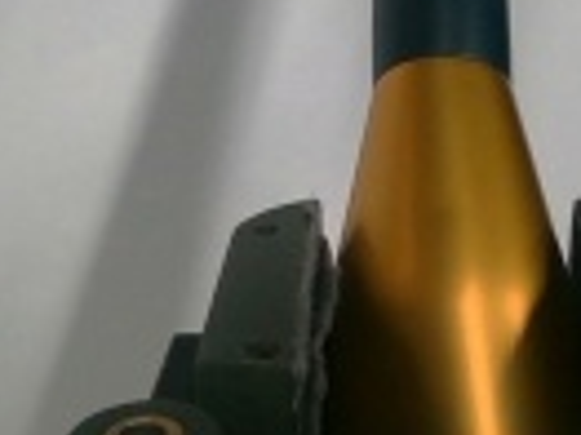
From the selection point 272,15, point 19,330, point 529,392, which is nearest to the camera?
point 529,392

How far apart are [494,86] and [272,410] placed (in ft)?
0.136

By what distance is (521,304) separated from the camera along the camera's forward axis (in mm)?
79

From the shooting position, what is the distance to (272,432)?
0.069 meters

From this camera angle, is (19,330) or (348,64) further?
(348,64)

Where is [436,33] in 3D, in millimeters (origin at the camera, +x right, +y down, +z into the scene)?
(14, -18, 94)

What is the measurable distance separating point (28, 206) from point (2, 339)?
2.3 cm

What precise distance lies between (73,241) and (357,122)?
0.187ft

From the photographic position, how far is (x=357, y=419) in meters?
0.079

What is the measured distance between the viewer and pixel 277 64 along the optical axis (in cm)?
18.4

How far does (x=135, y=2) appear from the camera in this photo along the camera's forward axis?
18.1 cm

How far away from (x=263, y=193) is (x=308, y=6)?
3.9 cm

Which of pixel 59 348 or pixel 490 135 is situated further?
pixel 59 348

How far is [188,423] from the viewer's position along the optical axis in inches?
2.66

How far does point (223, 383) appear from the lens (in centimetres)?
6.9

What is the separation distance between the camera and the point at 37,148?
6.70 inches

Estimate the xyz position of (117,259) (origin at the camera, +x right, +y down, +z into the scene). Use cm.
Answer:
(-2.9, 0.7, 16.9)

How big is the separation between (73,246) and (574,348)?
0.105 metres

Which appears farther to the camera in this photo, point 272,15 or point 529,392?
point 272,15

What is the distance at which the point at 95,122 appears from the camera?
0.174 metres

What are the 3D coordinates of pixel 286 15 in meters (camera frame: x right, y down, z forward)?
(-0.001, -0.039, 0.187)

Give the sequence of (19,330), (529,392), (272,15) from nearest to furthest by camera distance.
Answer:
(529,392)
(19,330)
(272,15)

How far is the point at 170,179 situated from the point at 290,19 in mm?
40
